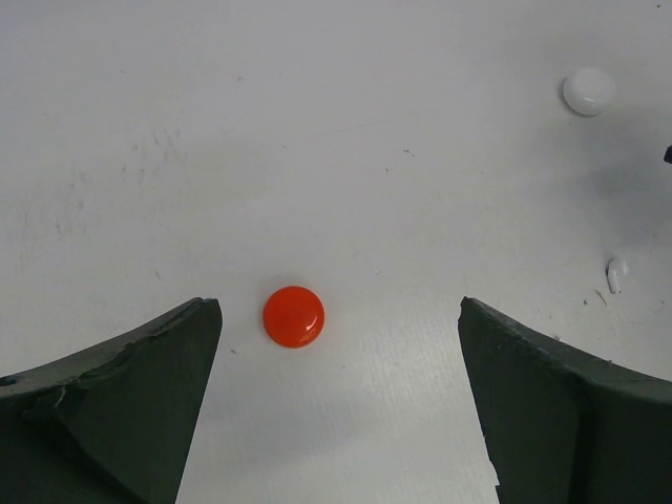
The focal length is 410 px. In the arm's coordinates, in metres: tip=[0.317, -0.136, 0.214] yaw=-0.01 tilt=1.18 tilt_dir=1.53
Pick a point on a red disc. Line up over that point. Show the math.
Red disc: pixel (294, 315)
Going straight down, the gripper lands at: (319, 349)
Offset right in the picture ≈ -0.021 m
Offset up in the picture ≈ 0.025 m
Picture right, in the arm's axes = (cos(yaw), sin(yaw)) = (cos(-0.01), sin(-0.01)) = (1.000, -0.010)
Picture up, in the arm's axes = (-sin(yaw), cos(yaw)) = (0.010, 1.000)
Move = offset right × picture right + offset up × picture up = -0.021 × (1.000, -0.010) + 0.025 × (0.010, 1.000) = (-0.021, 0.025) m
Target = tip + move = (0.317, -0.136) + (-0.021, 0.025) = (0.296, -0.111) m
Length of the move = √((-0.021)² + 0.025²) = 0.033 m
Lined up already (within 0.02 m)? 0.033 ≥ 0.02, so no
